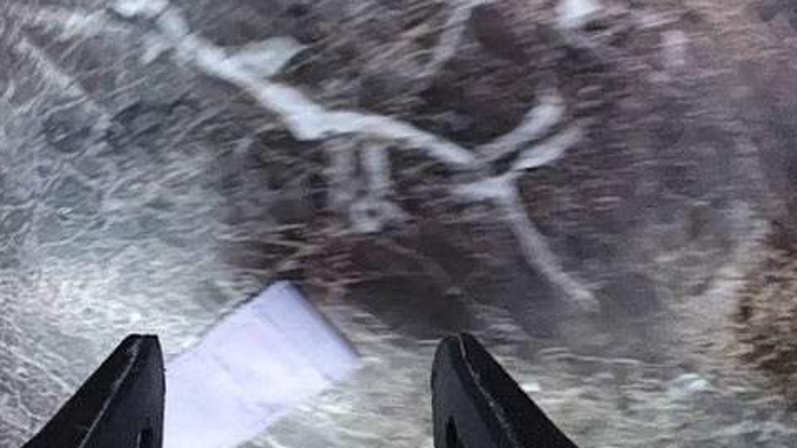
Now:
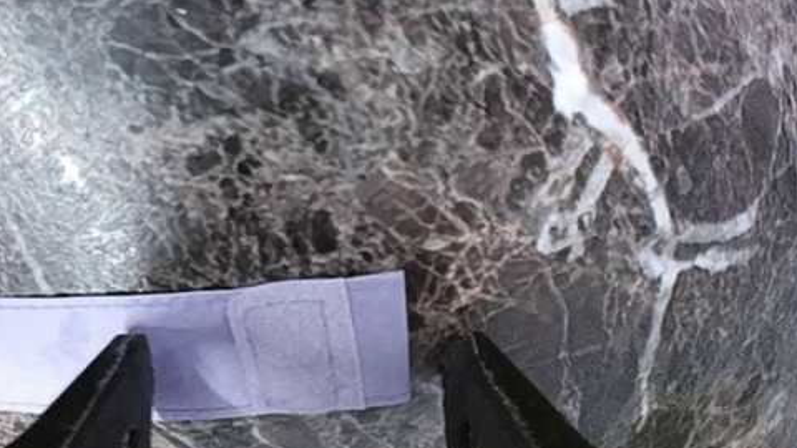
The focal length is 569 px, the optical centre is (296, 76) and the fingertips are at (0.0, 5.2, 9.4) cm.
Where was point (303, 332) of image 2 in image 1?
[254, 348]
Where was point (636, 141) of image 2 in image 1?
[389, 121]
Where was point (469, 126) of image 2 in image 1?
[257, 183]
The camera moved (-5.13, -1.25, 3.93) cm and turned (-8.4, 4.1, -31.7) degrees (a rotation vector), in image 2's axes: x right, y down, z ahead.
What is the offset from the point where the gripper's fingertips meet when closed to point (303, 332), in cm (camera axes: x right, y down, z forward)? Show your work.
Match in image 1: (254, 348)
Lens distortion: too large to triangulate
Estimated depth ~ 9.4 cm
Right of the camera ~ 0.1 cm
Down from the camera ~ 4.5 cm
From the fingertips = (right, down, depth) - fingertips = (0.1, 4.5, 9.4) - (0.0, 5.2, 9.4) = (0.1, -0.7, 0.0) cm
Would closing now pinch that exact spot? yes
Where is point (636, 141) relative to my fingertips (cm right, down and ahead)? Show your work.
Match in image 1: (389, 121)
Lens distortion: too large to triangulate
Estimated depth ~ 8.8 cm
Right of the camera ~ 6.0 cm
Down from the camera ~ 1.2 cm
From the fingertips = (right, down, depth) - fingertips = (6.0, 1.2, 8.8) - (0.0, 5.2, 9.4) = (6.0, -4.0, -0.6) cm
Would closing now pinch that exact spot? no
